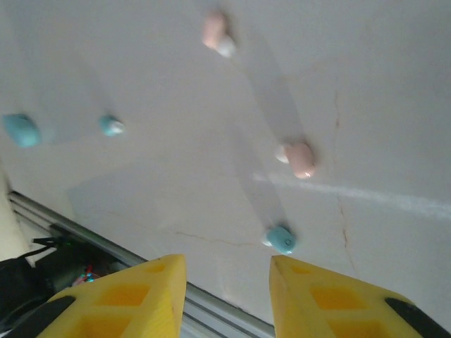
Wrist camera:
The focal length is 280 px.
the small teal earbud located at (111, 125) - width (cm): 2.2
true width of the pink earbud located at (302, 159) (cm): 1.7
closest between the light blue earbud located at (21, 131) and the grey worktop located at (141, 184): grey worktop
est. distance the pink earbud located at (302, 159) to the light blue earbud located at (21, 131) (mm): 405
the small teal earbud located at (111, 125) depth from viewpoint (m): 0.273
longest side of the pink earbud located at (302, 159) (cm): 2.7
